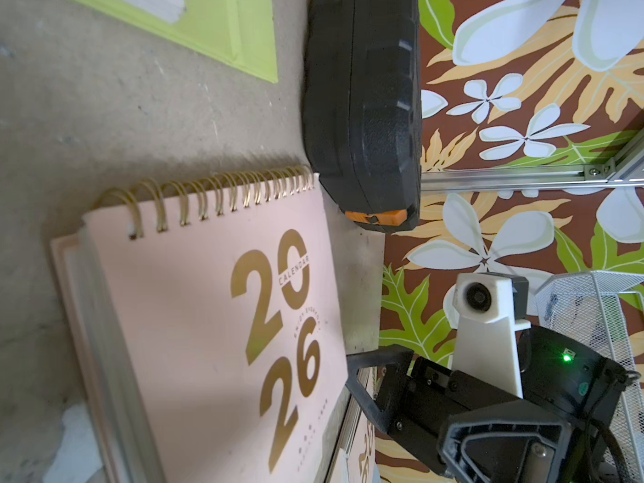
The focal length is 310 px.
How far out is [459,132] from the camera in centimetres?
54.2

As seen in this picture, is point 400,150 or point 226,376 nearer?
point 226,376

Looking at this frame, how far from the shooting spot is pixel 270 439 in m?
0.117

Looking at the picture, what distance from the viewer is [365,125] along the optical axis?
0.595 feet

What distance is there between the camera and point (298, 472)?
0.138m

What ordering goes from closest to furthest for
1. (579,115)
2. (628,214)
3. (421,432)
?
1. (421,432)
2. (579,115)
3. (628,214)

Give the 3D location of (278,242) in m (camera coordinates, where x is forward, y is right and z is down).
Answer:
(0.133, -0.019, 0.000)

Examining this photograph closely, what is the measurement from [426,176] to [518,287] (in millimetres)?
470

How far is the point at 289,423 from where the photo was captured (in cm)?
13.2

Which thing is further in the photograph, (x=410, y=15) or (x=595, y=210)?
(x=595, y=210)

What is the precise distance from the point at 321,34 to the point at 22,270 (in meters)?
0.196

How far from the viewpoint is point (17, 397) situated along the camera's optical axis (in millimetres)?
58

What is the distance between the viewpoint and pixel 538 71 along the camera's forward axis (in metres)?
0.415

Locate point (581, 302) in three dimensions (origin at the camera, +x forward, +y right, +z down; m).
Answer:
(0.483, 0.378, 0.084)

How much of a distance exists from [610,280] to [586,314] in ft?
0.223

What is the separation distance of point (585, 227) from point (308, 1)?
2.058 ft

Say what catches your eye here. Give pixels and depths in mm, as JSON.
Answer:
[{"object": "black ribbed case", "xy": [363, 92], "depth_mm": 180}]

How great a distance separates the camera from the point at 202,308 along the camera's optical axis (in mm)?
88
